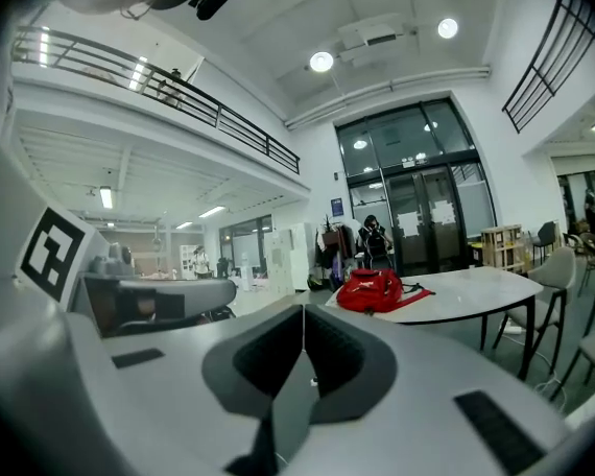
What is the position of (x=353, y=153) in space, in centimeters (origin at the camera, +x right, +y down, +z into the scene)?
(151.7, -228.5, 378.6)

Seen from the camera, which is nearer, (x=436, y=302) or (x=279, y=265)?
(x=436, y=302)

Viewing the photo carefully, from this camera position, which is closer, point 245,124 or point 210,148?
point 210,148

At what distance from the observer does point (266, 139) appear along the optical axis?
308.7cm

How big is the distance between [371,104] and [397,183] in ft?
7.441

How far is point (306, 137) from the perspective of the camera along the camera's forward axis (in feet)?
13.592

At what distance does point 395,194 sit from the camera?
10.779 ft

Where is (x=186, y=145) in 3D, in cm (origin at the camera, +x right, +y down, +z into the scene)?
(-136.1, -109.2, 150.0)

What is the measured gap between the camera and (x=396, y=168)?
3185 millimetres

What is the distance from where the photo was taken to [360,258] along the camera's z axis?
2692 millimetres

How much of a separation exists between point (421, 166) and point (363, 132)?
5.980 ft

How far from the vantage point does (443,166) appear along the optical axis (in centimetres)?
261.1

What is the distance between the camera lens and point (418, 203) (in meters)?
3.010

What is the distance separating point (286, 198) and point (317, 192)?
0.950 meters

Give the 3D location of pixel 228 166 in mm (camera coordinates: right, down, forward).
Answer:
(-1013, -1020, 2040)

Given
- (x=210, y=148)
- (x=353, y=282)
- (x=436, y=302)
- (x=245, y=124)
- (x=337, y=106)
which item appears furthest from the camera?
(x=337, y=106)

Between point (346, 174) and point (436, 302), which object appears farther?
point (346, 174)

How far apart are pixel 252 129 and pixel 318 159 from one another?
192.5 centimetres

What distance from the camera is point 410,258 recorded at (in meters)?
3.132

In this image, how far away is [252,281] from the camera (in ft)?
16.544

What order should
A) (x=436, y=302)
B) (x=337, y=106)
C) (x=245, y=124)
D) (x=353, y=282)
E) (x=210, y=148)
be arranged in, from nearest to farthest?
(x=436, y=302) < (x=353, y=282) < (x=210, y=148) < (x=245, y=124) < (x=337, y=106)

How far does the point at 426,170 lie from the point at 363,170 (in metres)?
1.554

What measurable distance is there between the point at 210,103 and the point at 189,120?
1.087 metres
